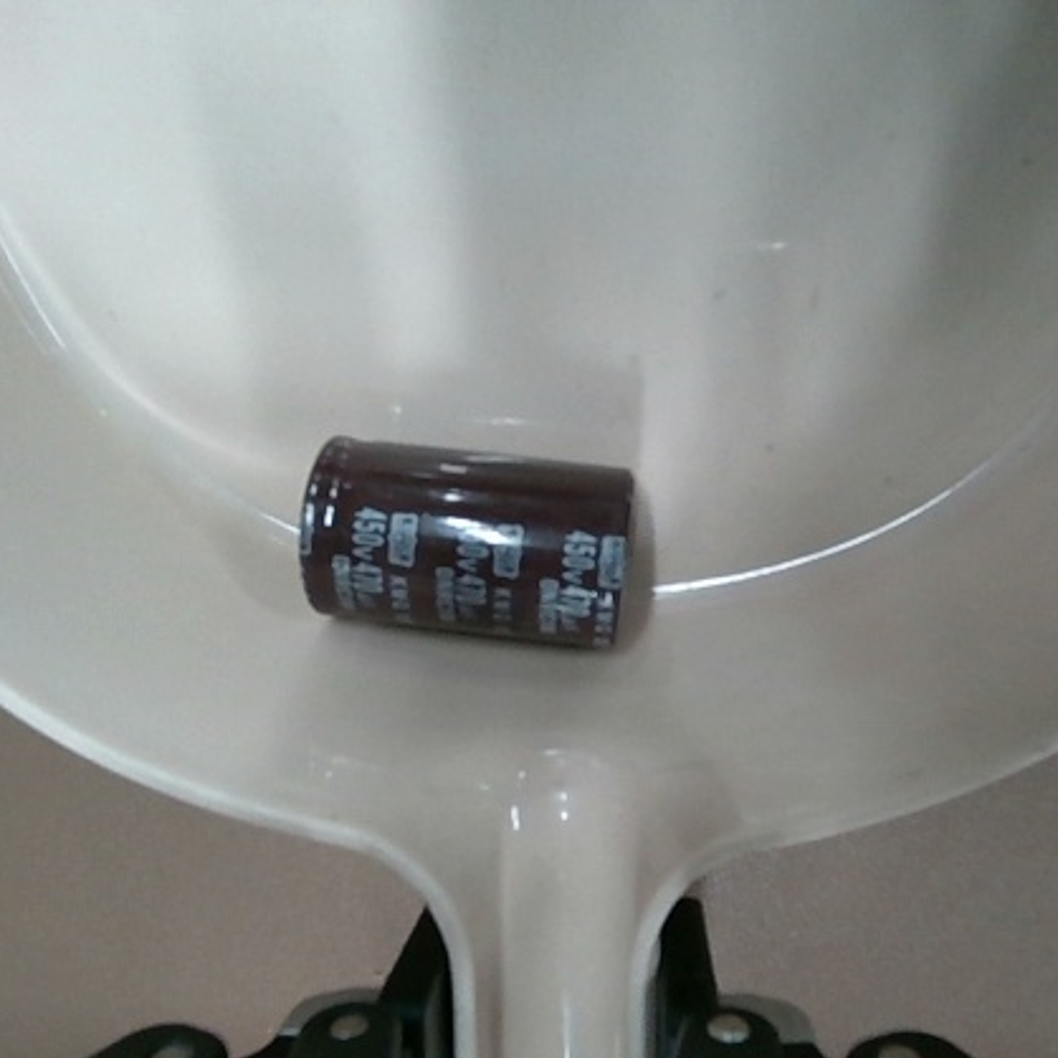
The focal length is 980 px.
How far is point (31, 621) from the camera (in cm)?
14.1
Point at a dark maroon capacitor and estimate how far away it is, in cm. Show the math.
Position in the image: (426, 537)
Edges: (303, 523), (629, 561)
Span in pixels = √((629 - 303)² + (561 - 523)²) = 328 px
Actual span ≈ 5.5 cm
Distance = focal length × actual span / span in pixels = 980 × 5.5 / 328 = 16.4 cm
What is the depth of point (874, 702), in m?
0.153
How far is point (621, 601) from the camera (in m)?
0.168
